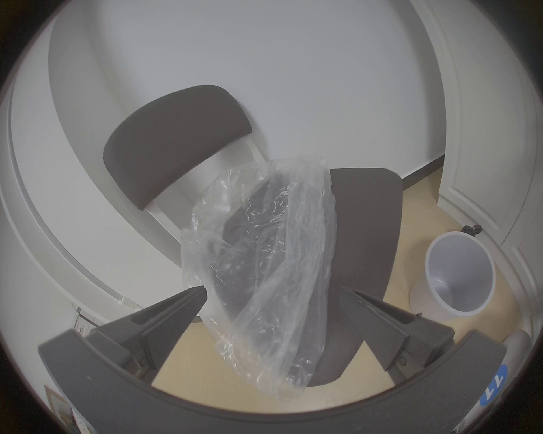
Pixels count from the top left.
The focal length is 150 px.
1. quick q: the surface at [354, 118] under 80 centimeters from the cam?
Yes
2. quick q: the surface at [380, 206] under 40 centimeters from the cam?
Yes
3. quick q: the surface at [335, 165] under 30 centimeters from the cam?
No
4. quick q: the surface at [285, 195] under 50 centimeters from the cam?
Yes
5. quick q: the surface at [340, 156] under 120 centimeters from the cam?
Yes
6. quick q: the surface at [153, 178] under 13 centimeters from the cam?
No
